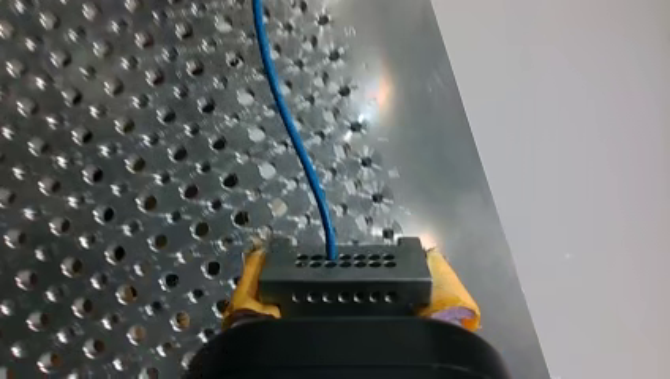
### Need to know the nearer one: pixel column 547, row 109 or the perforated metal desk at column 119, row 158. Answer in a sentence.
That's the perforated metal desk at column 119, row 158.

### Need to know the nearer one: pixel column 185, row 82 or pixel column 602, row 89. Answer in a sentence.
That's pixel column 185, row 82.

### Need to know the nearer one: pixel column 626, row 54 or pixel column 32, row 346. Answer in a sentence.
That's pixel column 32, row 346.

